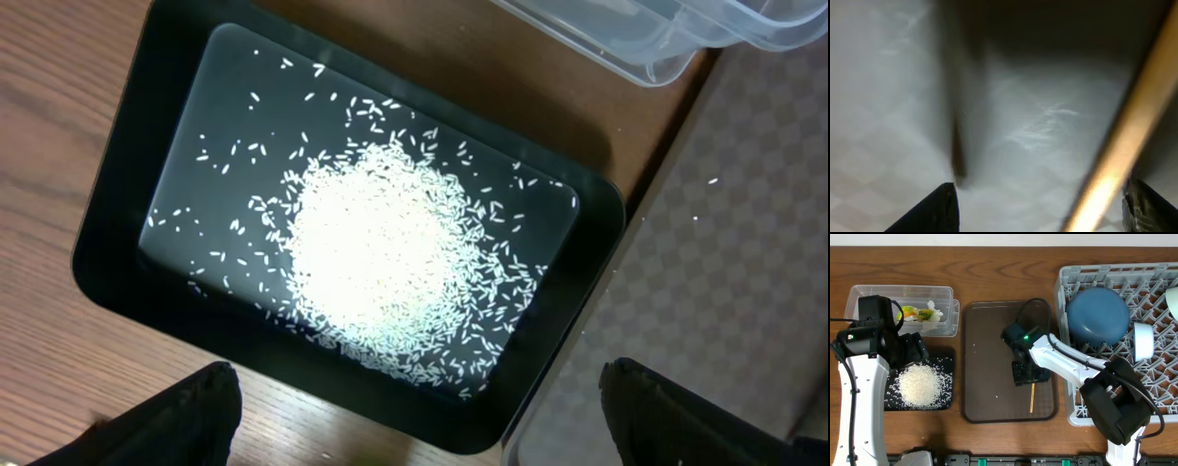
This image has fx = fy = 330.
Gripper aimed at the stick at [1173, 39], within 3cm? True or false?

False

